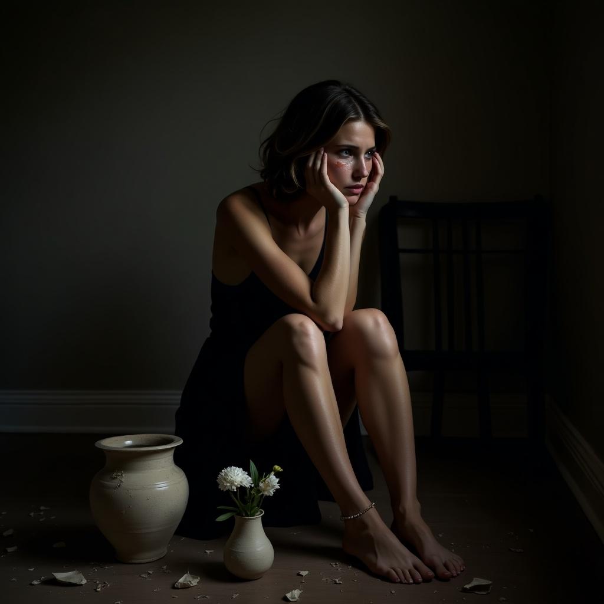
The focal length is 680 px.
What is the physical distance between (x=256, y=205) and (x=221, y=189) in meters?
1.05

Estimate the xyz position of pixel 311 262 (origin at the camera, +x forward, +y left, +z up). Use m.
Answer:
(1.91, -0.03, 0.11)

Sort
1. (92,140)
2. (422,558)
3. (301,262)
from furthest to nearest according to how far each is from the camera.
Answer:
(92,140) → (301,262) → (422,558)

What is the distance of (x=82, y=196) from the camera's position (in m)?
2.82

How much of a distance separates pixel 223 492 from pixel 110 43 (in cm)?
195

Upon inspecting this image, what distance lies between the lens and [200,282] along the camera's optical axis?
2.81 m

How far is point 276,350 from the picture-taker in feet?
5.17

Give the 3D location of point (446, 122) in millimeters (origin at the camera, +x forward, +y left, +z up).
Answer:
(2711, -576, 715)

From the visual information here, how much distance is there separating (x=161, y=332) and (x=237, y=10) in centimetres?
134

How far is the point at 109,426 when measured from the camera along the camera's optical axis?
2.83 metres

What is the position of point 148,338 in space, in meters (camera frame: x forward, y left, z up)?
(2.82, 0.64, -0.15)

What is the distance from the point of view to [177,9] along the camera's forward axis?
9.02ft

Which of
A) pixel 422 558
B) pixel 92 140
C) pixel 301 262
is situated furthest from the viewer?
pixel 92 140

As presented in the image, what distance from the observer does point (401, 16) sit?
8.84ft

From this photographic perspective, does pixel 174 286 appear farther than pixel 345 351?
Yes

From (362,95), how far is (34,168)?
5.39 feet

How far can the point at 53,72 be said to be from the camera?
2.79 meters

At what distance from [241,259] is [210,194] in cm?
105

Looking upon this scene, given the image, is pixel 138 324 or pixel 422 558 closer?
pixel 422 558

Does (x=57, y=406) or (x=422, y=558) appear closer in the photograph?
(x=422, y=558)

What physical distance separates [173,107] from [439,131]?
1081 millimetres

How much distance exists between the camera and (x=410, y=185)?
2.73 meters

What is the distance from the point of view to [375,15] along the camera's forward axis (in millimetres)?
2699
